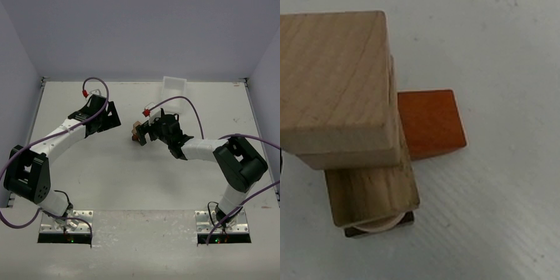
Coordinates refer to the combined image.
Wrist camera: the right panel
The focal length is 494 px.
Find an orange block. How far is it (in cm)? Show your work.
Position in the image: (431, 124)
Edges: (424, 91), (440, 155)
Apparent span = √((440 - 424)² + (155 - 91)²) = 66 px
Real span ≈ 3.1 cm
Depth = focal length · real span / apparent span = 494 · 3.1 / 66 = 23.2 cm
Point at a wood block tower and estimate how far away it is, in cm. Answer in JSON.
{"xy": [331, 94], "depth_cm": 11.5}
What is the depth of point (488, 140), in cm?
24.7
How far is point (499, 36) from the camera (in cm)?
26.6
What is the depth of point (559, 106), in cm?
25.4
